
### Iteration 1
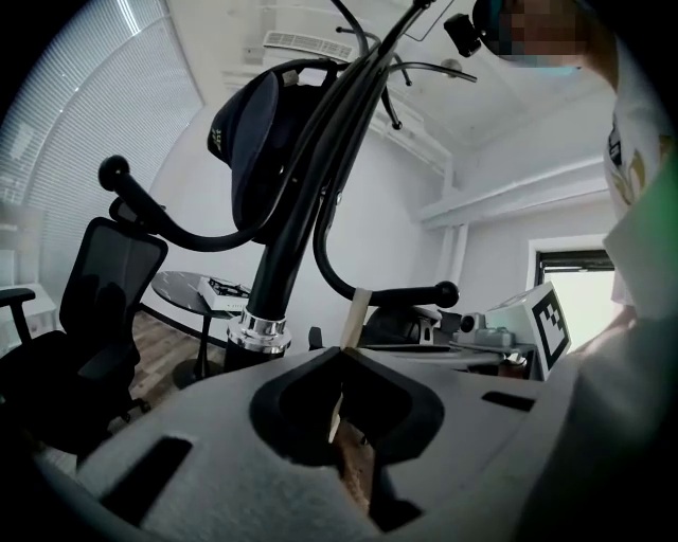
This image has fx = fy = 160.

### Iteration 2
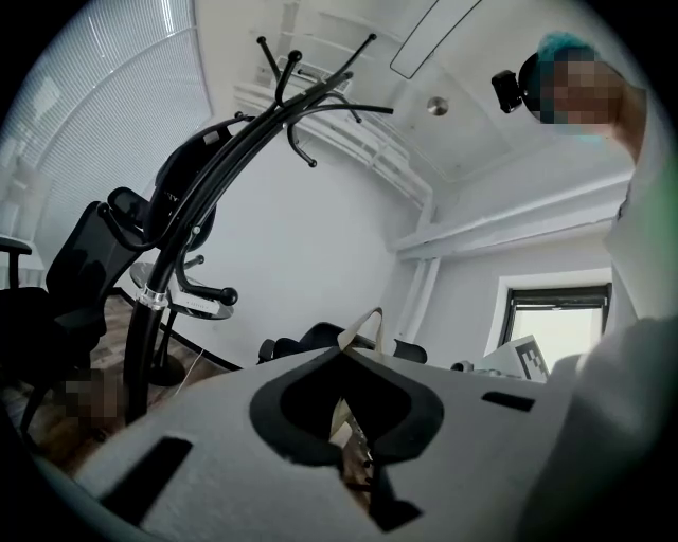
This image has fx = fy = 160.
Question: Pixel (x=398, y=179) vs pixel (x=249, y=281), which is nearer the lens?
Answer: pixel (x=249, y=281)

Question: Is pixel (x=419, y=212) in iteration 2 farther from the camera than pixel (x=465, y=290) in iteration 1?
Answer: Yep

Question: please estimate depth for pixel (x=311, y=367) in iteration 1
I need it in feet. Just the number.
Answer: 0.3

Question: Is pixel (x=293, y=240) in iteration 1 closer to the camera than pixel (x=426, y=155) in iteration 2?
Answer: Yep

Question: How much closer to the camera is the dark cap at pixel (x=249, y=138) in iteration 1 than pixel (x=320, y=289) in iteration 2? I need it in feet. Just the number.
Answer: 5.3

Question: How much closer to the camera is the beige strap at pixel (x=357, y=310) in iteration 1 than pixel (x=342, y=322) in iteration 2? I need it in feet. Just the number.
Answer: 5.3

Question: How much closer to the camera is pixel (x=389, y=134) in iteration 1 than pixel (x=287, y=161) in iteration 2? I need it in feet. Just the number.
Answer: 0.9

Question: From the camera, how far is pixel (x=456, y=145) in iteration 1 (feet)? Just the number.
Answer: 4.8

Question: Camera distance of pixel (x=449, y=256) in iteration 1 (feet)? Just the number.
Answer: 4.9

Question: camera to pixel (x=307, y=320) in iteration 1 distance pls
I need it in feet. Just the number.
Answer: 5.1

